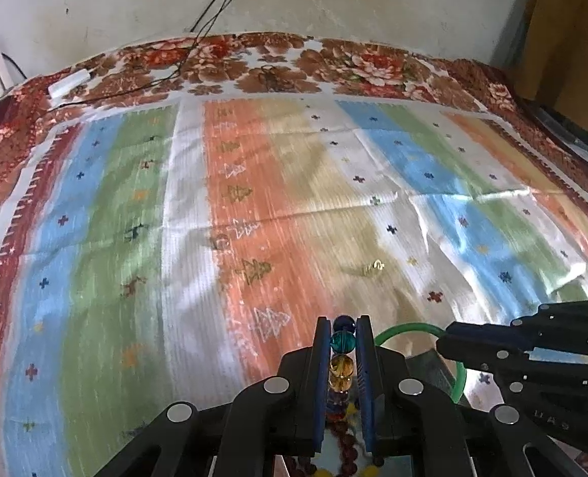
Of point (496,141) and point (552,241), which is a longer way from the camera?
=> point (496,141)
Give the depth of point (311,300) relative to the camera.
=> 322 millimetres
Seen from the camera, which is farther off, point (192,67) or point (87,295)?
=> point (192,67)
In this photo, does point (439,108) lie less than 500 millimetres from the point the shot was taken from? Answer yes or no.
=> no
